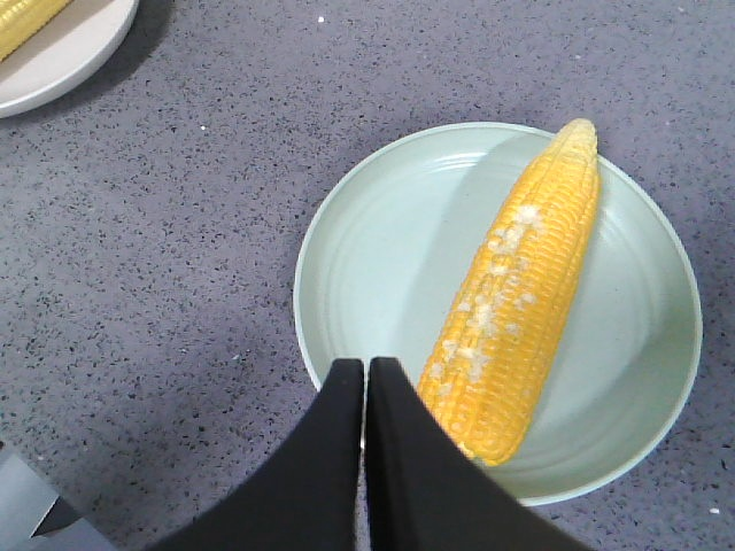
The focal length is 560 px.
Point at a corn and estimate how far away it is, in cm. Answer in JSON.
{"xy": [488, 364], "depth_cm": 23.7}
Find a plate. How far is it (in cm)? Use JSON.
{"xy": [394, 235], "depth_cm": 31.5}
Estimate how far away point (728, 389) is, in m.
0.283
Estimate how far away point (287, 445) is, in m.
0.081
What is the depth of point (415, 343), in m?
0.290
